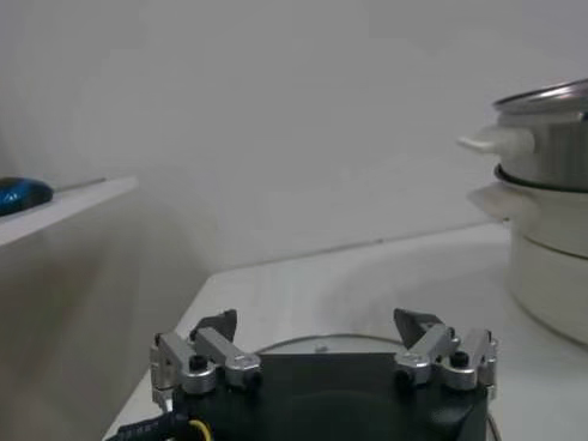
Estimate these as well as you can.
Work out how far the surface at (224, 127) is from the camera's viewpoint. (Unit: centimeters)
67.1 cm
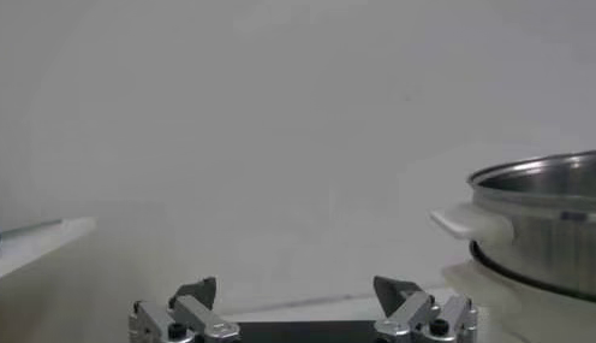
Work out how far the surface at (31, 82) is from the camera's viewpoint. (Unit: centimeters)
62.7 cm
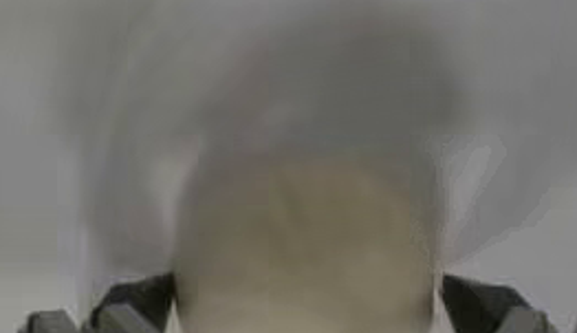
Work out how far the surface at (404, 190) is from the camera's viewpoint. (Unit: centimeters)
24.6 cm
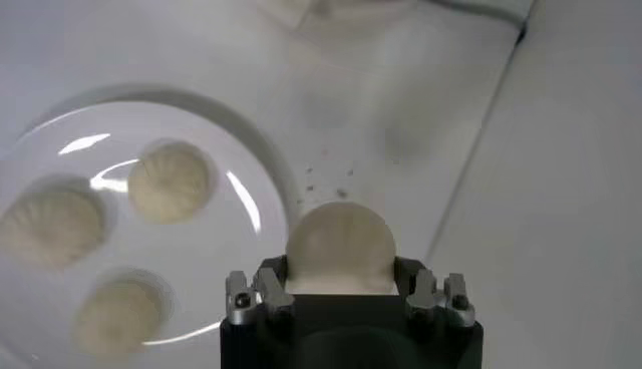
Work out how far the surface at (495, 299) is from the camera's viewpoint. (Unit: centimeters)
42.3 cm
